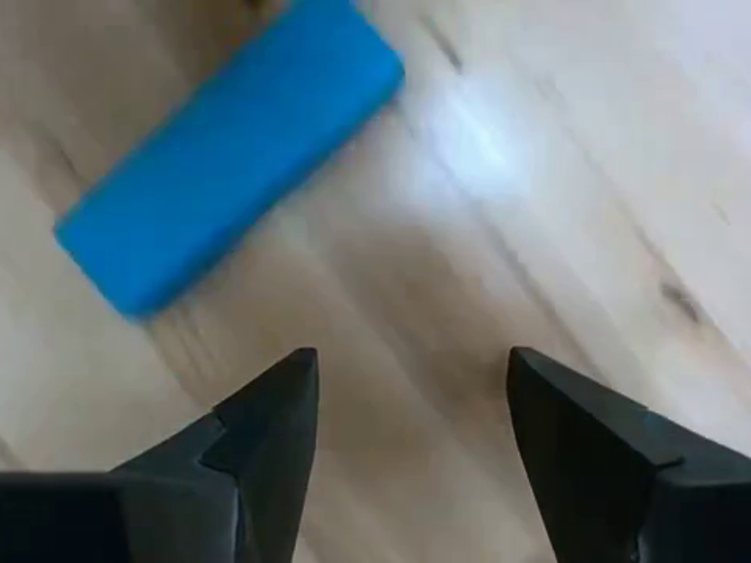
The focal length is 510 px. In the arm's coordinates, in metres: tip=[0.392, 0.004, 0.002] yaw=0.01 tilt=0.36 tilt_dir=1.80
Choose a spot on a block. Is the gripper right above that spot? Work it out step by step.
Block: pixel (230, 149)
Going straight down, the gripper lands at: (410, 364)
Gap right in the image ≈ -0.038 m
Gap up in the image ≈ 0.046 m
Image right, in the arm's axes = (cos(yaw), sin(yaw)) = (cos(0.01), sin(0.01)) = (1.000, 0.010)
Image up, in the arm's axes = (-sin(yaw), cos(yaw)) = (-0.010, 1.000)
Move = gap right × image right + gap up × image up = -0.038 × (1.000, 0.010) + 0.046 × (-0.010, 1.000) = (-0.038, 0.046) m
Target = tip + move = (0.392, 0.004) + (-0.038, 0.046) = (0.354, 0.050) m
Distance to move = √((-0.038)² + 0.046²) = 0.060 m
Lined up (within 0.02 m)? 0.060 ≥ 0.02, so no
